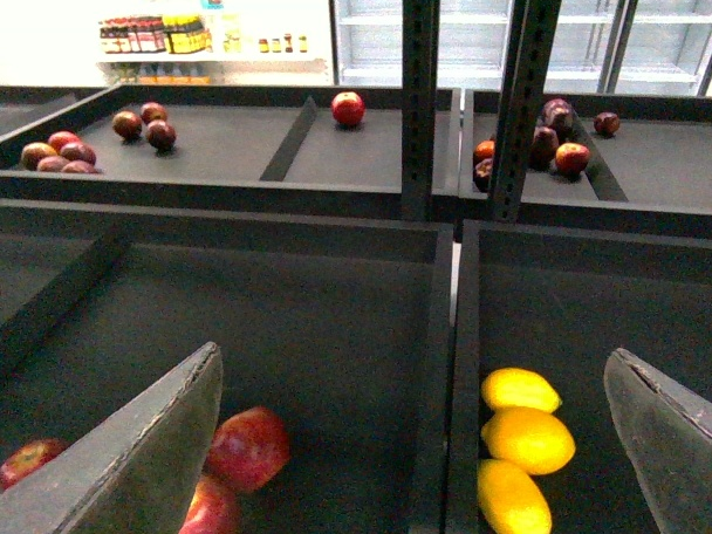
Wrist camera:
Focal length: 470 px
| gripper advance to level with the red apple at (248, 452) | 22.6 centimeters. |
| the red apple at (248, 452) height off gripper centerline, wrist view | 32.8 centimeters down. |
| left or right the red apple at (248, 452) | Left. |
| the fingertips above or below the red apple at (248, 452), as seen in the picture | Above. |
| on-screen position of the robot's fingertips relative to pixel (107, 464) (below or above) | Above. |
